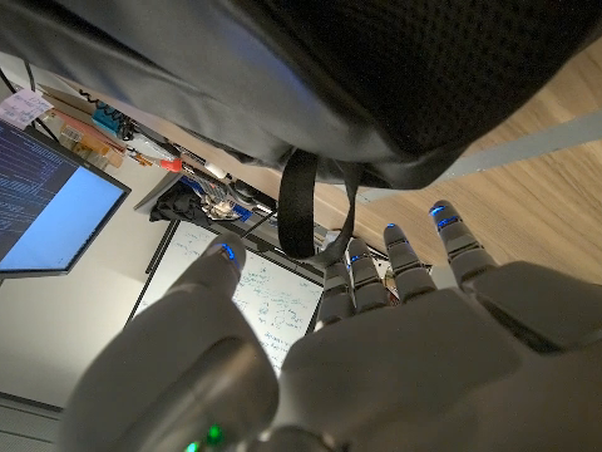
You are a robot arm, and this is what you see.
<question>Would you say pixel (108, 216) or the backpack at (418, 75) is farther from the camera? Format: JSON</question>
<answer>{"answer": "pixel (108, 216)"}</answer>
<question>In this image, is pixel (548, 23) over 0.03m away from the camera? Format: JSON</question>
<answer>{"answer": true}</answer>
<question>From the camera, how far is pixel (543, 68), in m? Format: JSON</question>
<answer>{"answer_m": 0.073}</answer>
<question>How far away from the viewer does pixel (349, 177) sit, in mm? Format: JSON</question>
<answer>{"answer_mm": 147}</answer>
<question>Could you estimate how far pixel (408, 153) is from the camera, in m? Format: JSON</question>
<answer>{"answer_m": 0.097}</answer>
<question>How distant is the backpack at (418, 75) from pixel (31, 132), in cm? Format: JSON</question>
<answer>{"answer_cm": 86.2}</answer>
